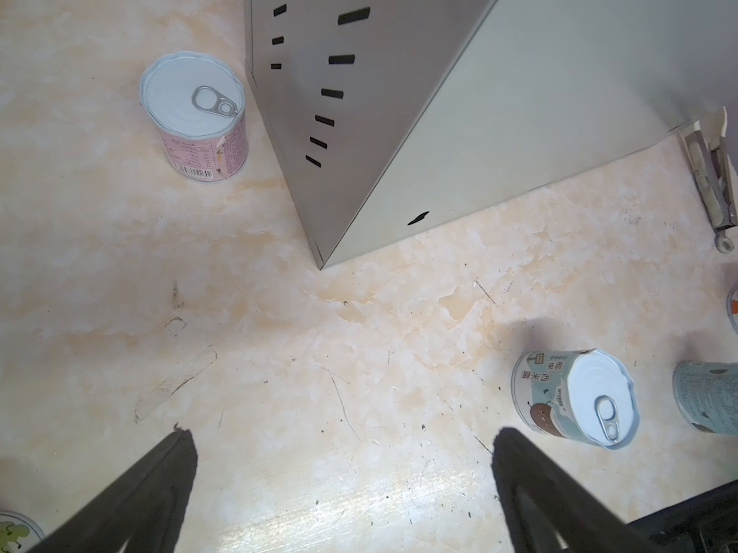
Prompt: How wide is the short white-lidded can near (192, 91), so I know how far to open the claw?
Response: 7.0 cm

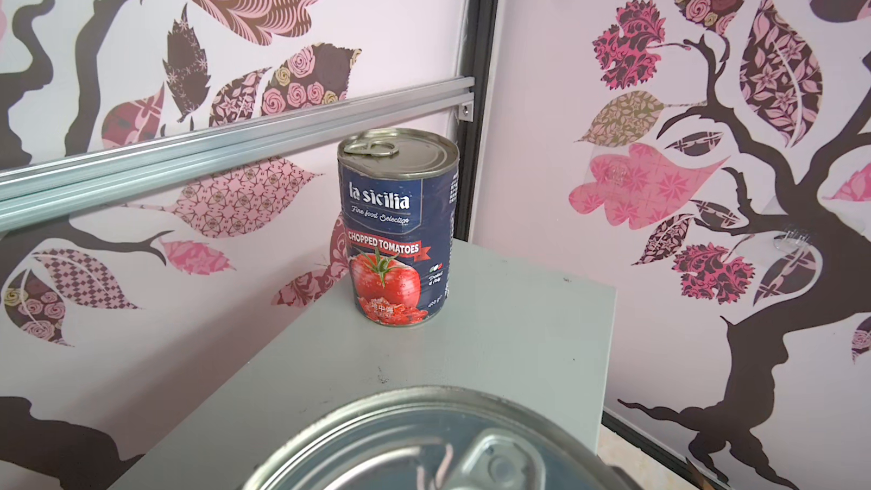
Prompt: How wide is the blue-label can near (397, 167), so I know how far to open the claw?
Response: 6.7 cm

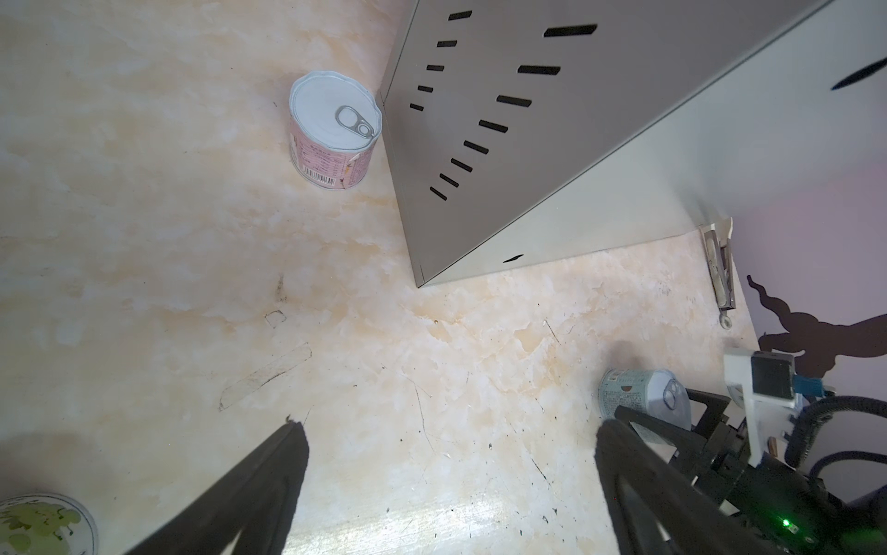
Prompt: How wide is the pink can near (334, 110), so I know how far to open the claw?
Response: 7.3 cm

